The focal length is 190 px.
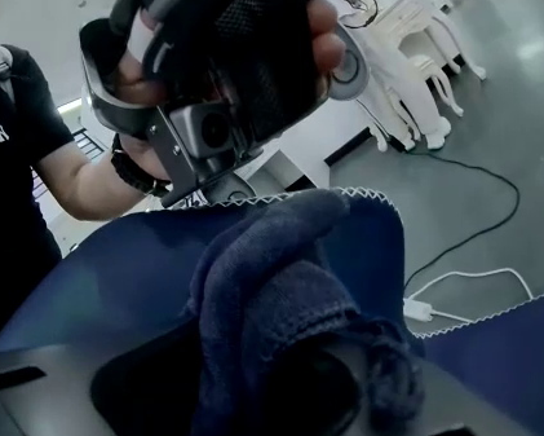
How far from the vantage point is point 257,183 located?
2216 millimetres

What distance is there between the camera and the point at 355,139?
1843 millimetres

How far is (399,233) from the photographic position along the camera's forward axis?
0.178 m

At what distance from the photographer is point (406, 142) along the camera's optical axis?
3.848 feet

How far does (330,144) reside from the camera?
194.2 cm

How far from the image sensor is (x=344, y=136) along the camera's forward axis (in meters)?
1.864

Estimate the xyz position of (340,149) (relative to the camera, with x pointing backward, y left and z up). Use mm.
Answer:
(-1948, -711, 694)

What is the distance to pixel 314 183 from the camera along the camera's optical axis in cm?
169.9

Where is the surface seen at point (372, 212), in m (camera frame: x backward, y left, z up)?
(-0.163, -0.086, 0.005)

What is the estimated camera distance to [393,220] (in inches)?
6.80

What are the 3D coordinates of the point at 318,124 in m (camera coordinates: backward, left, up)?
(-1.841, -0.476, 0.907)

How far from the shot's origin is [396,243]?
0.177 meters
